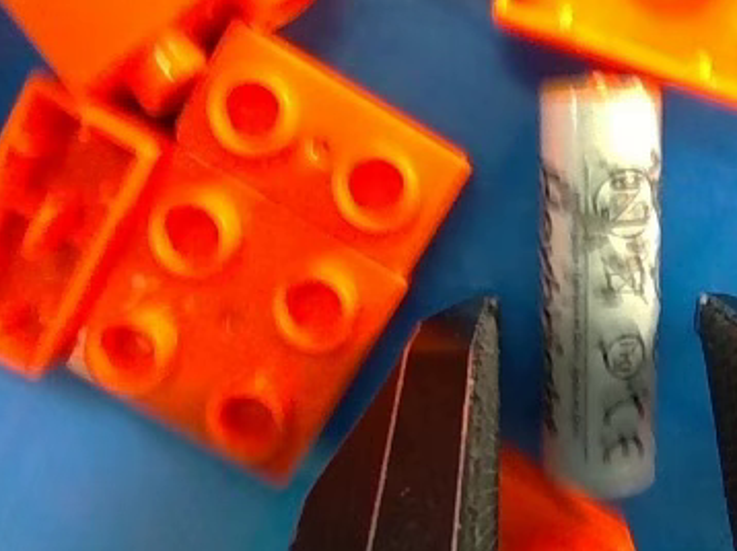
| depth to the battery | 94 millimetres. |
| width across the battery | 14 millimetres. |
| the battery size along longest axis | 50 millimetres. |
